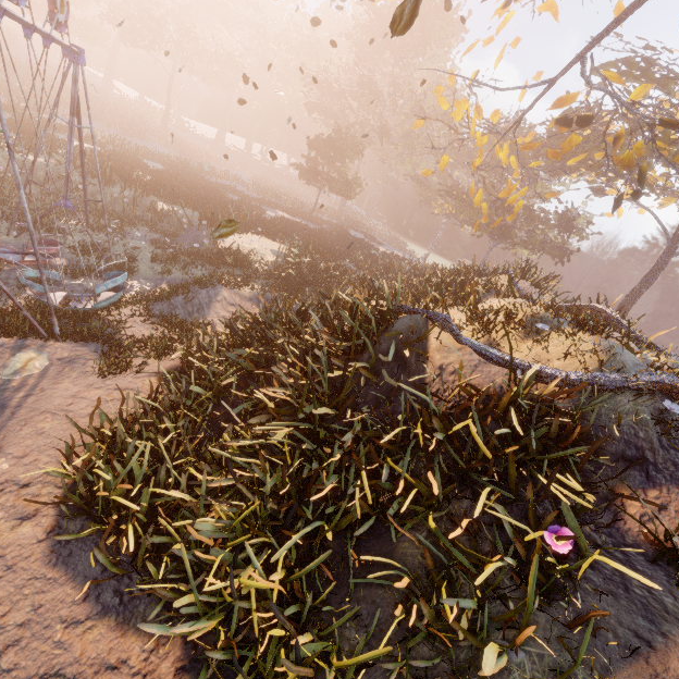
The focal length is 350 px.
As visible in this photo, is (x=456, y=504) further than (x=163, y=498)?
No

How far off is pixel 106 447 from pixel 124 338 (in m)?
4.28

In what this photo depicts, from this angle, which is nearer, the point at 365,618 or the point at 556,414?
the point at 365,618

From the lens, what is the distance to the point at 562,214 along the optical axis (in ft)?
111

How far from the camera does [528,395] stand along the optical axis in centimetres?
520

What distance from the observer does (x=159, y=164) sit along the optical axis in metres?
32.3

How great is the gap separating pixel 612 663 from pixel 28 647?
6.09 metres

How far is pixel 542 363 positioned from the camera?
682cm

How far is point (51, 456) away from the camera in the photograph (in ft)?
19.1

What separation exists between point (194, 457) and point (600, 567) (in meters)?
6.16

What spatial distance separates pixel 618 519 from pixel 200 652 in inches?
215

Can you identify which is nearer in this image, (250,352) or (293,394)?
(293,394)

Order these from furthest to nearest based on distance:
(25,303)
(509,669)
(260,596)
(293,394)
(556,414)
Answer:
(25,303), (293,394), (556,414), (260,596), (509,669)

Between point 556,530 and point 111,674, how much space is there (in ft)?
17.6

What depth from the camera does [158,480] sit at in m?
5.77

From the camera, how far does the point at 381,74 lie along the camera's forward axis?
46227 mm

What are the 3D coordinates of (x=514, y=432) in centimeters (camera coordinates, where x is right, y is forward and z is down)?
(257, 515, 137)

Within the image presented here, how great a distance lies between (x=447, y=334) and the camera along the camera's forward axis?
631 cm

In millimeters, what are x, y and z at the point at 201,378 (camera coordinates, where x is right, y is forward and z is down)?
(-3149, 7950, 881)

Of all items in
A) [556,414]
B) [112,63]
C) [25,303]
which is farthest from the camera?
[112,63]

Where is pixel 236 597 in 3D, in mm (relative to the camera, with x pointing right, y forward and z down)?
(-1165, 3963, 2924)

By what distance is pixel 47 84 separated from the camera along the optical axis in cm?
4129

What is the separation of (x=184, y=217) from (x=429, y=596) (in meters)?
20.3
